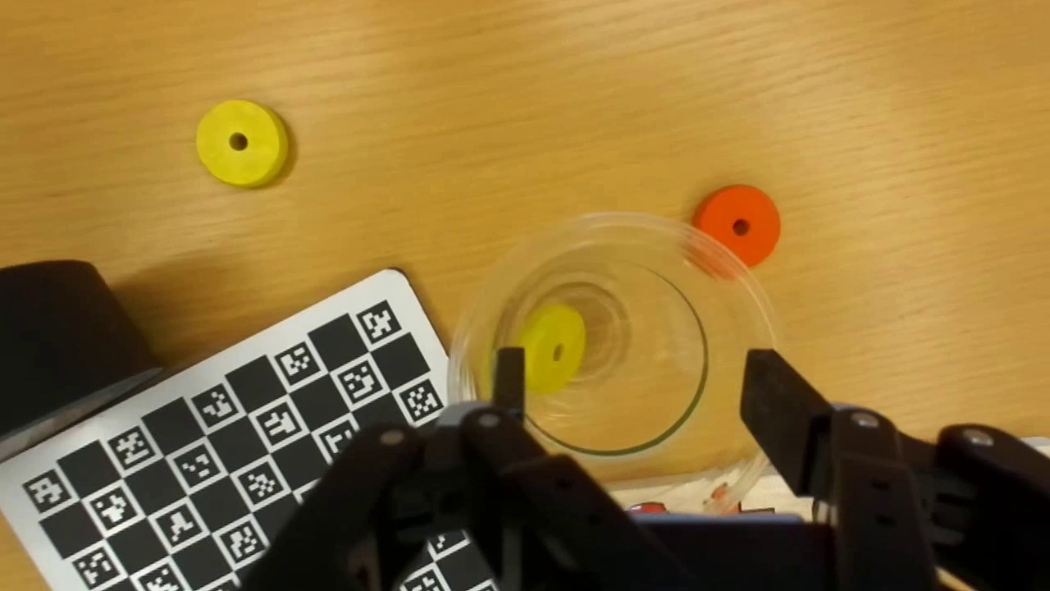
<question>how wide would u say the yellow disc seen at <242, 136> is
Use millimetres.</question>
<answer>37</answer>
